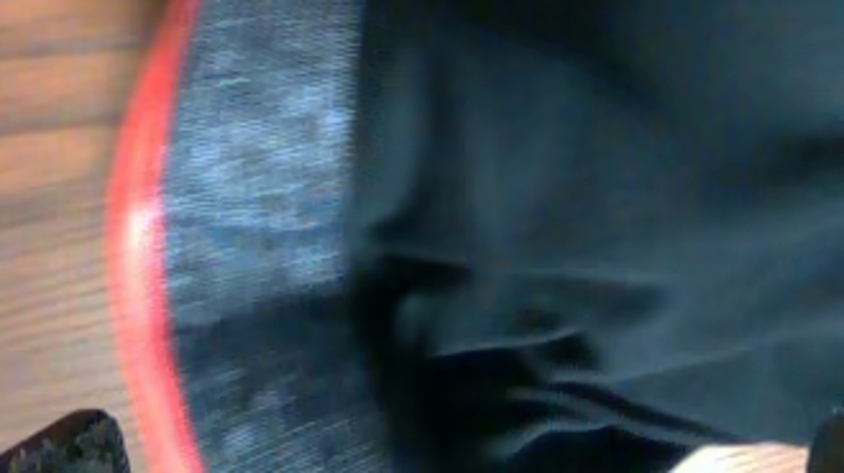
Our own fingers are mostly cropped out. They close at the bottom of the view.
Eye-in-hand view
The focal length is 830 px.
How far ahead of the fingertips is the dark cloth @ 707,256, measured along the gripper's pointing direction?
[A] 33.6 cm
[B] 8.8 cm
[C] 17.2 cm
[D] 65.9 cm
[B]
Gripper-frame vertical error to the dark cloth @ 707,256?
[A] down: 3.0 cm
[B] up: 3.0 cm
[A]
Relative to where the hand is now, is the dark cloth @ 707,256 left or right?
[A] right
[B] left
[A]
